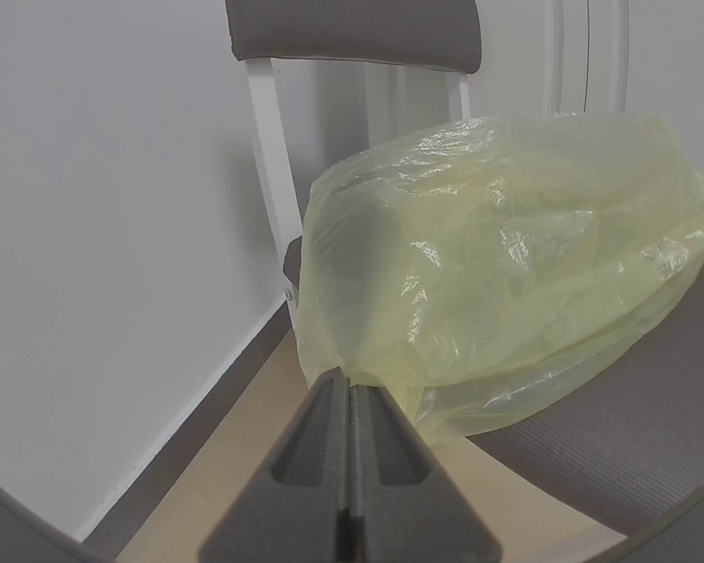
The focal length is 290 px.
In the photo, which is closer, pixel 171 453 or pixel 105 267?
pixel 105 267

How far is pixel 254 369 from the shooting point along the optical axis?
26.29 inches

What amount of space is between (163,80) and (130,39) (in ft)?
0.266

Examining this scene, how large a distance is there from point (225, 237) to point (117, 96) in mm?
305

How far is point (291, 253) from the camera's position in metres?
0.281

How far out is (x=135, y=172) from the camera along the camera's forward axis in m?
0.335

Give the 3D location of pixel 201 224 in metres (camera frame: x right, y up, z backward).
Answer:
(-0.263, 0.093, -0.467)

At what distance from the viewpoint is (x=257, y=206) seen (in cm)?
58.0

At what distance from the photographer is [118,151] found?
0.302 metres

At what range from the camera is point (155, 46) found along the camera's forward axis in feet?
0.939

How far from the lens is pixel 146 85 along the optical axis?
300mm

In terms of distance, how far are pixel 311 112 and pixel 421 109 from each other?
339 mm

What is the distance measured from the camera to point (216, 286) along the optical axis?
0.530m

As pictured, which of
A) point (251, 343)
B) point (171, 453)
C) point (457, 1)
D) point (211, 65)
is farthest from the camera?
point (251, 343)

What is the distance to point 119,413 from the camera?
0.373 meters

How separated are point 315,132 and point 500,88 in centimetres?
47.1

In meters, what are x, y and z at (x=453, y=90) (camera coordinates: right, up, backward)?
(0.167, 0.299, -0.385)

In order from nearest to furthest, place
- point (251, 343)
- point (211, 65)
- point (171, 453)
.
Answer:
point (211, 65) < point (171, 453) < point (251, 343)

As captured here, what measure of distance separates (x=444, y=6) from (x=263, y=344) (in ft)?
2.422

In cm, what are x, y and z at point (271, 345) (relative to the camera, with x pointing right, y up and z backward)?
(-19.8, -16.1, -71.1)

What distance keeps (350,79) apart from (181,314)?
31.32 inches

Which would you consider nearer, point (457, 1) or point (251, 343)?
point (457, 1)

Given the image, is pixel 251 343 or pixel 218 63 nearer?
pixel 218 63
